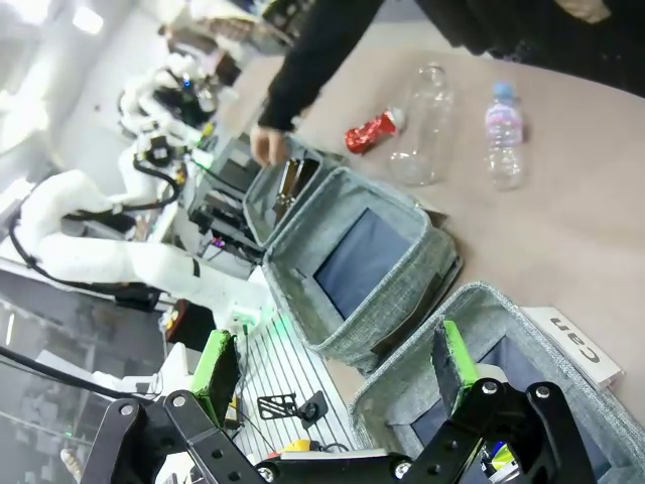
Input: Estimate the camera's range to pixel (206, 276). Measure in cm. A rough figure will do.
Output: 97 centimeters
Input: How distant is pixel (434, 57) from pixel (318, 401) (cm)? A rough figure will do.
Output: 78 centimeters
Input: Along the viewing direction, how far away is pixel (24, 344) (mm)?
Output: 2934 millimeters
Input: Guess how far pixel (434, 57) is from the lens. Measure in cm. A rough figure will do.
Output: 69 centimeters
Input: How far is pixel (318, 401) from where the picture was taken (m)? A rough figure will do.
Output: 0.74 meters
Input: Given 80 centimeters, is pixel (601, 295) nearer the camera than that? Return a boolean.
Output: true
